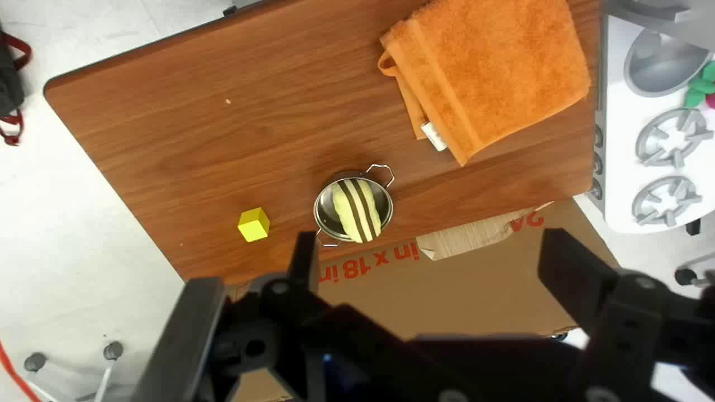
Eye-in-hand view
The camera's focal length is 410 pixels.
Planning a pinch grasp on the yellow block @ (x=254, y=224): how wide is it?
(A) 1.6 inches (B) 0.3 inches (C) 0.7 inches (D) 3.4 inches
(A)
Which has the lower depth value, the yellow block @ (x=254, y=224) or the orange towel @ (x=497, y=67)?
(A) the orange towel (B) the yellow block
(A)
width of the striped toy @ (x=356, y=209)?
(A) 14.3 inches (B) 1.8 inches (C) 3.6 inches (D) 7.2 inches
(B)
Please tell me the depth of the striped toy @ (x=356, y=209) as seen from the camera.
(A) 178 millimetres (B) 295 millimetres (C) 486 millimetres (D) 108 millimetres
(C)
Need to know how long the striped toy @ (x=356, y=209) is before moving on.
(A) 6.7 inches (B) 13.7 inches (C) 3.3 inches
(C)
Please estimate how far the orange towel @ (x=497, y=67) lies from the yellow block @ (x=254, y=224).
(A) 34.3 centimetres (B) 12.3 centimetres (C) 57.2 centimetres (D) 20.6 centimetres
(A)
